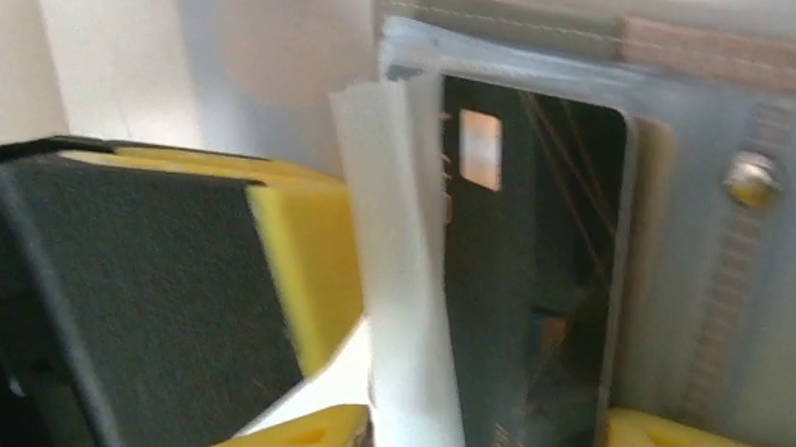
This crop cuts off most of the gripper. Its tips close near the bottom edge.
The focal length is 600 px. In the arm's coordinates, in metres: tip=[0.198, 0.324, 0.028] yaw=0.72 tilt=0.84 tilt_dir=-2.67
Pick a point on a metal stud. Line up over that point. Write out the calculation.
Metal stud: pixel (746, 176)
Where the gripper would land: (531, 411)
Offset right in the picture ≈ 0.028 m
Offset up in the picture ≈ 0.044 m
Picture right, in the arm's axes = (cos(yaw), sin(yaw)) = (cos(0.72), sin(0.72)) = (0.752, 0.659)
Picture up, in the arm's axes = (-sin(yaw), cos(yaw)) = (-0.659, 0.752)
Move = offset right * picture right + offset up * picture up = 0.028 * (0.752, 0.659) + 0.044 * (-0.659, 0.752) = (-0.008, 0.052) m
Goal = tip + move = (0.198, 0.324) + (-0.008, 0.052) = (0.190, 0.376) m
Distance to move = sqrt((-0.008)^2 + 0.052^2) = 0.053 m
Lined up to begin with (within 0.02 m)? 0.053 >= 0.02, so no
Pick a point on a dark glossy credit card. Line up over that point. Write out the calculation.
Dark glossy credit card: pixel (537, 313)
Where the gripper would land: (531, 411)
Offset right in the picture ≈ 0.001 m
Offset up in the picture ≈ 0.019 m
Picture right, in the arm's axes = (cos(yaw), sin(yaw)) = (cos(0.72), sin(0.72)) = (0.752, 0.659)
Picture up, in the arm's axes = (-sin(yaw), cos(yaw)) = (-0.659, 0.752)
Move = offset right * picture right + offset up * picture up = 0.001 * (0.752, 0.659) + 0.019 * (-0.659, 0.752) = (-0.012, 0.015) m
Goal = tip + move = (0.198, 0.324) + (-0.012, 0.015) = (0.186, 0.339) m
Distance to move = sqrt((-0.012)^2 + 0.015^2) = 0.019 m
Lined up to begin with (within 0.02 m)? 0.019 < 0.02, so yes
